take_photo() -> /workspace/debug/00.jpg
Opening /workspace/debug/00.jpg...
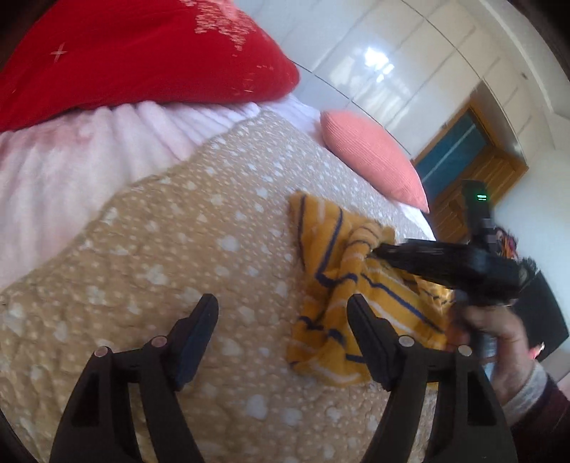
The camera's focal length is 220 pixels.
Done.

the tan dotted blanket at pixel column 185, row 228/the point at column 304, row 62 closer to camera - the tan dotted blanket at pixel column 185, row 228
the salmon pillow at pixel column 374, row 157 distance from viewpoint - 53.3 centimetres
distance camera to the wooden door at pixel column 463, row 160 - 243.4 centimetres
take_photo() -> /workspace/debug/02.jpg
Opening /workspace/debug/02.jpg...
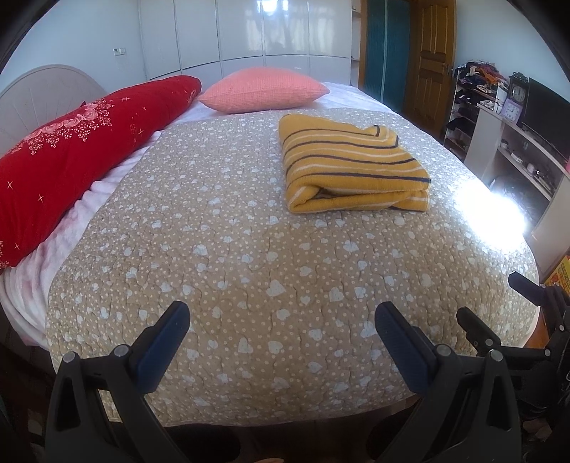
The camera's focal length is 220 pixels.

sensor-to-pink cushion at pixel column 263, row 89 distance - 58.2 centimetres
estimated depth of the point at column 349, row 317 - 19.3 centimetres
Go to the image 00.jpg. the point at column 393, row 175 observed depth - 55.1 centimetres
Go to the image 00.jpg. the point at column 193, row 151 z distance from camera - 21.9 centimetres
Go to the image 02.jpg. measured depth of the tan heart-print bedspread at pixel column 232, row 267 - 23.4 centimetres
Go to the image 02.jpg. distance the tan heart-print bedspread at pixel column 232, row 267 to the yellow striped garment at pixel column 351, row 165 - 20.0 centimetres
